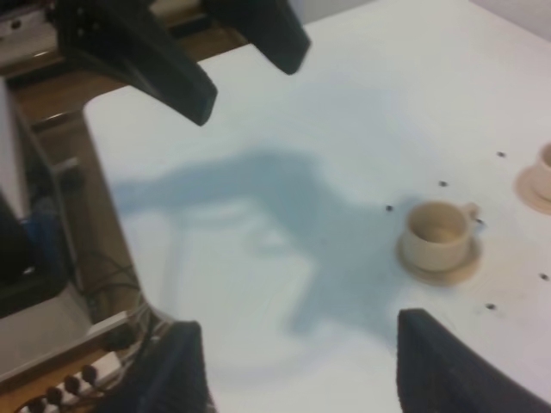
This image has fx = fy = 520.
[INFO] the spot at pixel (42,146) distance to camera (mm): 2212
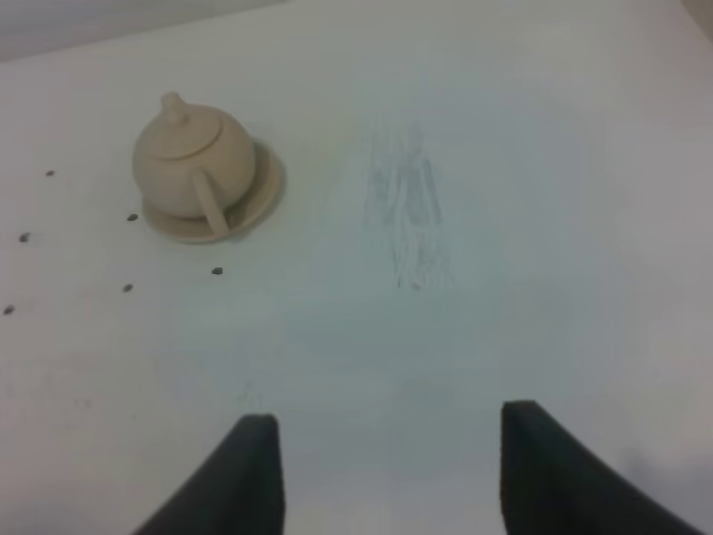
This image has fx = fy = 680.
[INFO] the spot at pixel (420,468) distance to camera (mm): 377
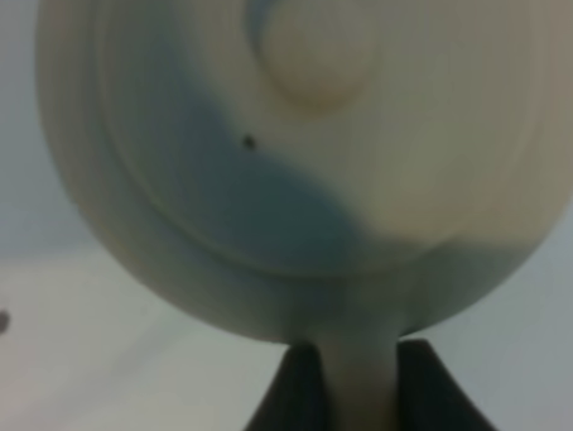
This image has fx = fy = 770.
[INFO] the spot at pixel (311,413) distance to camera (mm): 95
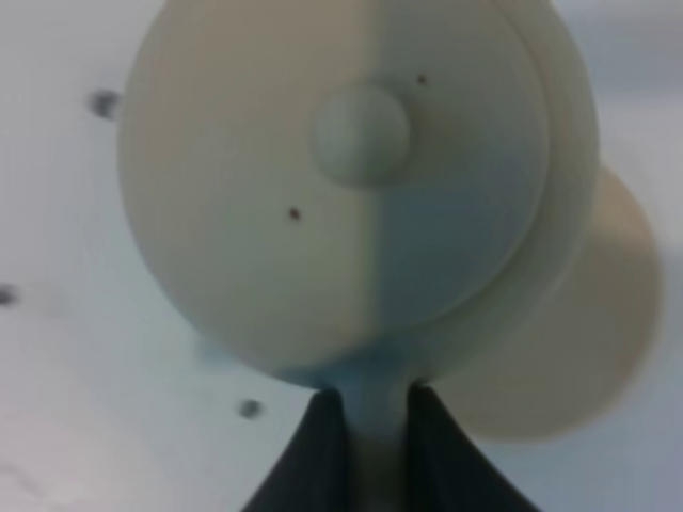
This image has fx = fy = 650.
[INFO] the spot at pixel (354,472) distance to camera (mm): 104
